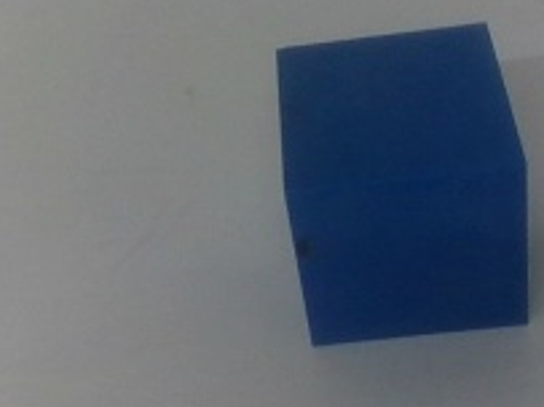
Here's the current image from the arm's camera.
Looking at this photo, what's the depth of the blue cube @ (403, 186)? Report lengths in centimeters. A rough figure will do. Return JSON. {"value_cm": 23}
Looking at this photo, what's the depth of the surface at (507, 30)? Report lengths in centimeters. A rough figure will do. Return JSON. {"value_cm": 35}
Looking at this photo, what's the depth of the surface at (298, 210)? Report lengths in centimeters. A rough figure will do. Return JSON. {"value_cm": 24}
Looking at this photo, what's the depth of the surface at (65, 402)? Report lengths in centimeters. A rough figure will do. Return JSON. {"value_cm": 27}
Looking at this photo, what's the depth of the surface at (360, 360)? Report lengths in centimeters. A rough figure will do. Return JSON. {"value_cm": 27}
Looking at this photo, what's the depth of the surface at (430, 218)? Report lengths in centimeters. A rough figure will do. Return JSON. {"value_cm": 24}
